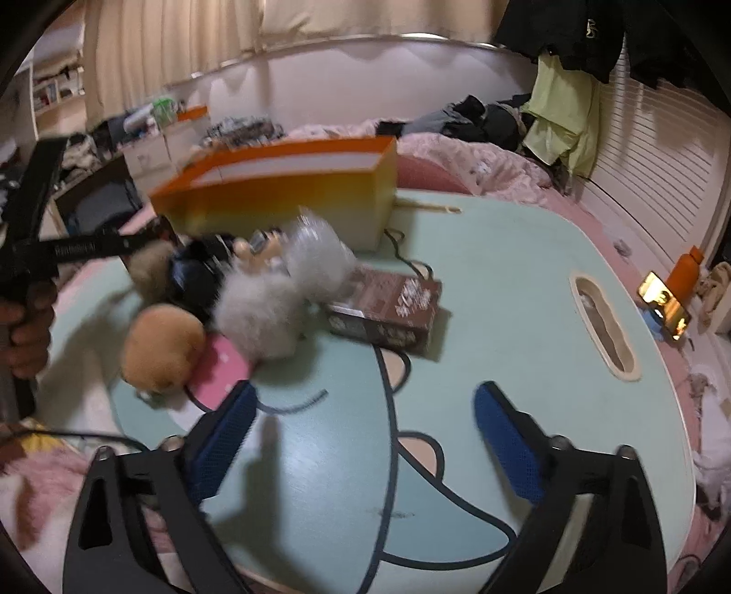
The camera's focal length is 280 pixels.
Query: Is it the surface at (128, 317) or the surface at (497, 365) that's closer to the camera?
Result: The surface at (497, 365)
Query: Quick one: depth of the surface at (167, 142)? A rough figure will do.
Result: 99 cm
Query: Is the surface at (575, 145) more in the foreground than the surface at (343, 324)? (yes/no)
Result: No
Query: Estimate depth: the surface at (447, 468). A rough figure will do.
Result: 10 cm
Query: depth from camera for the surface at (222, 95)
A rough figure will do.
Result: 112 cm
